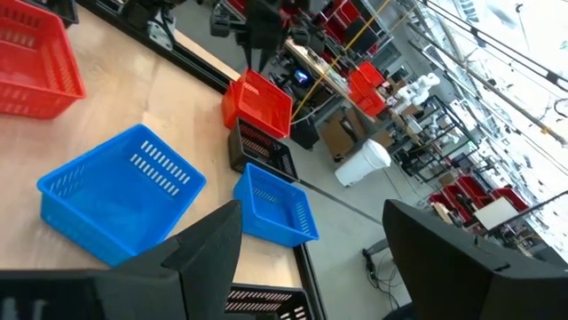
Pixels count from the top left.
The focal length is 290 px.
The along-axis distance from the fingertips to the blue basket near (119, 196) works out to 8.3 inches.
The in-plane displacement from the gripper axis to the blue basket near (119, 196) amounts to 8.3 inches left and 4.1 inches down.
